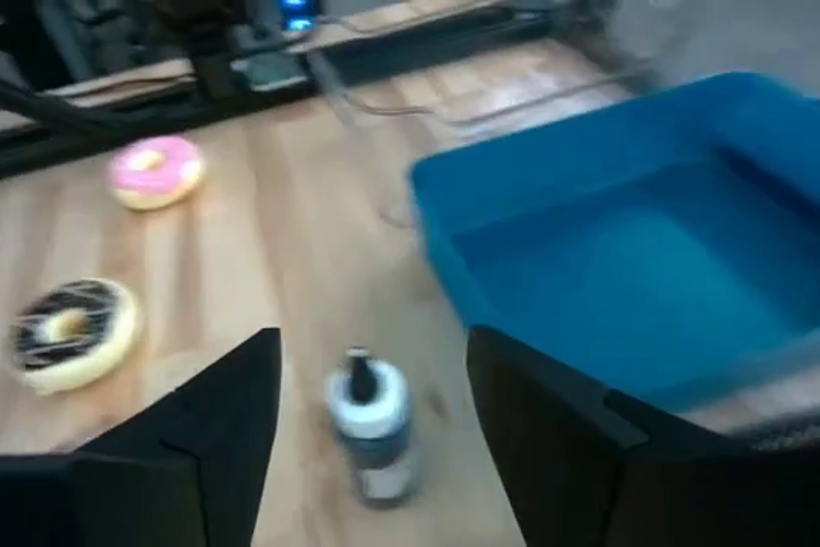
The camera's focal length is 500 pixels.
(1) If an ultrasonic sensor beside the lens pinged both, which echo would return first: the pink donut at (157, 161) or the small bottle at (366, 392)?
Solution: the small bottle
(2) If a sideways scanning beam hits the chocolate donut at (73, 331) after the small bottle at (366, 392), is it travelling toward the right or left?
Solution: left
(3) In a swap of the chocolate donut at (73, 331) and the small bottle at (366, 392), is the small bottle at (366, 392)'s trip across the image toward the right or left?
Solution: left
